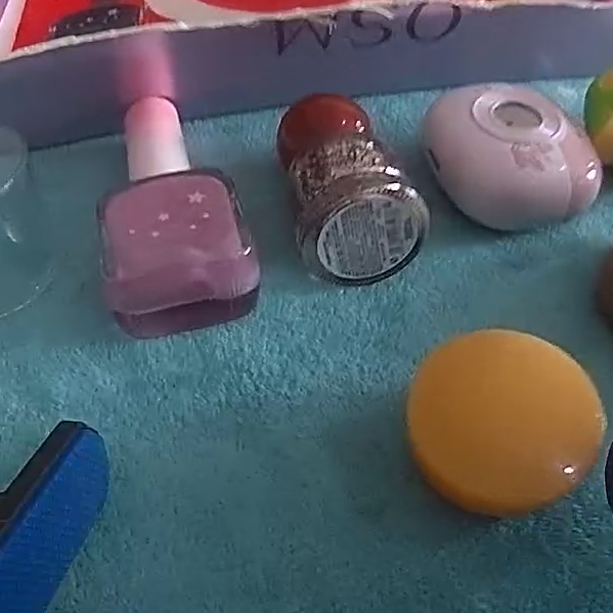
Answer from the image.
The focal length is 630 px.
Operator: Let me check the distance from the pink round case at pixel 509,156 to the orange disc at pixel 502,414. Tell me briefly.
Robot: Close to 7.1 cm.
Operator: Give your best guess for how wide the nail polish bottle at pixel 179,258 is. Tell me briefly.
Robot: Roughly 3.2 cm.
Operator: Who is nearer to the camera, the pink round case or the nail polish bottle at pixel 179,258? Tell me briefly.
Robot: the nail polish bottle
Operator: Tell me the distance from the camera to the orange disc. Answer in a sentence.
Robot: The orange disc sits about 10.8 cm away.
